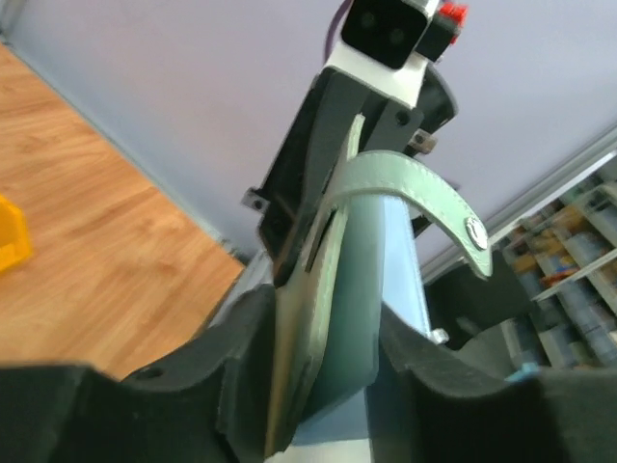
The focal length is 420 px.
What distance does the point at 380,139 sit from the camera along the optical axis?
0.220 meters

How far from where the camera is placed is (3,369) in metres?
0.035

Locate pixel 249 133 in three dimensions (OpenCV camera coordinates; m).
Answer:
(-0.127, -0.209, 0.897)

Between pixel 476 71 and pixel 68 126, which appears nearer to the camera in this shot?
pixel 476 71

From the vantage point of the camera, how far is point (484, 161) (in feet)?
2.664

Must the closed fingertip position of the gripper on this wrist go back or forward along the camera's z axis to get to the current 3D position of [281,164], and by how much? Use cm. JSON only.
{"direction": "forward", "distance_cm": 10.4}

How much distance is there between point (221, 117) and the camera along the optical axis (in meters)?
0.893

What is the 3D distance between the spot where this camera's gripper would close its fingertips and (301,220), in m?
0.044

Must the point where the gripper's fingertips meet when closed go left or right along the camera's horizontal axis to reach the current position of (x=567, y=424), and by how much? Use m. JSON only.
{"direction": "right", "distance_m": 0.018}

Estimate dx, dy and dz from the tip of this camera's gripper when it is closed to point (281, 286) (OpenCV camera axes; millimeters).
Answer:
(-13, 2, 13)

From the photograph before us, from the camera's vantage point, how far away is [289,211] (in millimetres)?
222

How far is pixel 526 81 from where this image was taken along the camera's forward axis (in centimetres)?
74.0

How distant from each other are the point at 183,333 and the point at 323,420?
643 mm

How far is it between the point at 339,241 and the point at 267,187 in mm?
144

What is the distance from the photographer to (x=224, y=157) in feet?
3.056

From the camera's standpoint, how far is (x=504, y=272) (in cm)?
261.4

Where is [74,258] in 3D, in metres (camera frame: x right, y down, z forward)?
(-0.362, 0.041, 0.648)

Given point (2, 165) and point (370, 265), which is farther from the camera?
point (2, 165)

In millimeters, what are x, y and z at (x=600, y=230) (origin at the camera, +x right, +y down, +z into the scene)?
(3573, -18, 4980)

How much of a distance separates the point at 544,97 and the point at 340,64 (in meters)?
0.678

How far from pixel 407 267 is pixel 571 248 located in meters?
5.990

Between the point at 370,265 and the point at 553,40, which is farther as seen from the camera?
the point at 553,40

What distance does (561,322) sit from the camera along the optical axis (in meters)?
4.547

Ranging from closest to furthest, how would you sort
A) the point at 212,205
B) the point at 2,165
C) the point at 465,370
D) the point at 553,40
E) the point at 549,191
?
the point at 465,370
the point at 2,165
the point at 553,40
the point at 549,191
the point at 212,205

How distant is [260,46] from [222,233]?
1.399 ft

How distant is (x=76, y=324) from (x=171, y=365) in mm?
598

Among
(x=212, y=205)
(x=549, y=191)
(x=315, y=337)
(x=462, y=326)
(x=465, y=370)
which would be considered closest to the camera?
(x=465, y=370)
